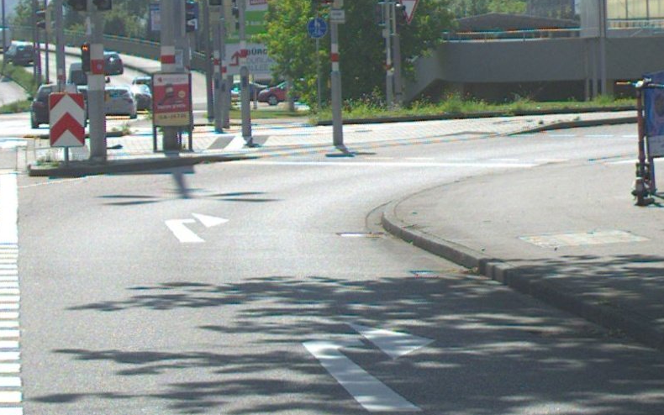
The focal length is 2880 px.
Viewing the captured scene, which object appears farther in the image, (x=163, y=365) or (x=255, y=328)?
(x=255, y=328)

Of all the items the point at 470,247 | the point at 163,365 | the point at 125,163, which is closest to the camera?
the point at 163,365

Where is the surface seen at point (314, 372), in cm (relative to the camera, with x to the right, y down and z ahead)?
(-9, 84, 1475)

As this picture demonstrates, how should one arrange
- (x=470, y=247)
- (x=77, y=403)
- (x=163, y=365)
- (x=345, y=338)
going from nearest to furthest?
(x=77, y=403) → (x=163, y=365) → (x=345, y=338) → (x=470, y=247)

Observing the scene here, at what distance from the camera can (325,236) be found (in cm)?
2697

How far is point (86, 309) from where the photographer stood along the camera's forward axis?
1883cm

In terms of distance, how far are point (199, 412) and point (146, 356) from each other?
2.78 meters

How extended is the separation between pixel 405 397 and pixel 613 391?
1038 millimetres

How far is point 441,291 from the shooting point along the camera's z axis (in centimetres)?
2028

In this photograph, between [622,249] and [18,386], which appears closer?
[18,386]

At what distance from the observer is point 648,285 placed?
19.4 metres

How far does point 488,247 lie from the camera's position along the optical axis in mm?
23838

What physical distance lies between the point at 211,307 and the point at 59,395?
211 inches

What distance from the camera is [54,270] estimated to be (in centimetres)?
2239

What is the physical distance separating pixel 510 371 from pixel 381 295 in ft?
16.8

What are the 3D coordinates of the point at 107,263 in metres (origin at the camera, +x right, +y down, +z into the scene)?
(-1.83, 0.45, 23.54)

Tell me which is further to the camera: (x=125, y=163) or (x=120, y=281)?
(x=125, y=163)

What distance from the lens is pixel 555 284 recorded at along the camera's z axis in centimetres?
2034

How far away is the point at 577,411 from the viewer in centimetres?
1300

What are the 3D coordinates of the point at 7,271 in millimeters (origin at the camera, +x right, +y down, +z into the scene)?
(-2505, 491, 22360)

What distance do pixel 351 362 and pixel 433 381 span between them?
103cm

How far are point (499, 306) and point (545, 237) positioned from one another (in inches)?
221

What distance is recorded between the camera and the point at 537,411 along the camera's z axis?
512 inches
